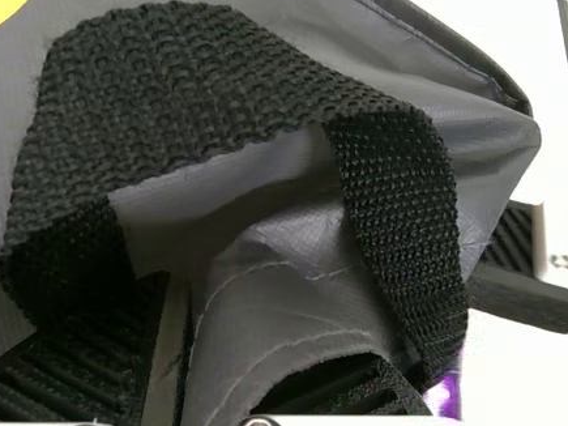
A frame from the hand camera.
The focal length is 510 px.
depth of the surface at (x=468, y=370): 0.421 m
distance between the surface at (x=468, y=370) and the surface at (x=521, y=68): 0.289 m
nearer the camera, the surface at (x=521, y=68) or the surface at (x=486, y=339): The surface at (x=486, y=339)
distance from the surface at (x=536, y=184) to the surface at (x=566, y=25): 0.184 m
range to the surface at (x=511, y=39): 0.513 m
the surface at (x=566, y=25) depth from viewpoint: 0.555 m
